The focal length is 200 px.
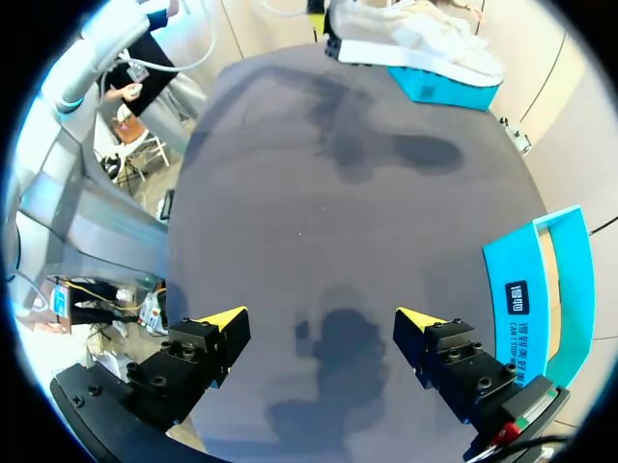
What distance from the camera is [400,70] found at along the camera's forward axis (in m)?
0.404

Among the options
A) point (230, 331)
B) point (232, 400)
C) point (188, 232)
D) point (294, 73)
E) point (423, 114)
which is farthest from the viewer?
point (294, 73)

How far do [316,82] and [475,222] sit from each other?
55.6 cm

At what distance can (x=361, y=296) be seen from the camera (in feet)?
0.986

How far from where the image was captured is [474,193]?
0.329m

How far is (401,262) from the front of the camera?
1.012ft

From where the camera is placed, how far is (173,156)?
153.7cm

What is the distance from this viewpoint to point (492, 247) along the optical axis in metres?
0.287

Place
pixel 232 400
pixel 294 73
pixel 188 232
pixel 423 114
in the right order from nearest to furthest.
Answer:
pixel 232 400 → pixel 188 232 → pixel 423 114 → pixel 294 73

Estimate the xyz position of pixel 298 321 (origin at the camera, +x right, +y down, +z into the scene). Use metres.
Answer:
(-0.036, 0.132, 0.298)

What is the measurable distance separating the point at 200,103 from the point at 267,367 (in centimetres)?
142.5

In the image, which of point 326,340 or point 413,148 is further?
point 413,148

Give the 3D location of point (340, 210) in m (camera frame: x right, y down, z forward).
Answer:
(0.032, -0.046, 0.345)

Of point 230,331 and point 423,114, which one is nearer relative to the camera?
point 230,331

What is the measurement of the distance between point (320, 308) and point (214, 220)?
0.264 metres

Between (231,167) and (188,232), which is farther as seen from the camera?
(231,167)

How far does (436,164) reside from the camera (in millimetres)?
355

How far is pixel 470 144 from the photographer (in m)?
0.366

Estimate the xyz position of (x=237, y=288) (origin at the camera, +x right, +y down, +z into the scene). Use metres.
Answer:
(-0.147, 0.089, 0.323)

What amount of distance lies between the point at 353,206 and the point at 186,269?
0.349 meters

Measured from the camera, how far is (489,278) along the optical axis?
27.8 cm

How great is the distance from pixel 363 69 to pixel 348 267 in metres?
0.621

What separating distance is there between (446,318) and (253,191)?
0.421m
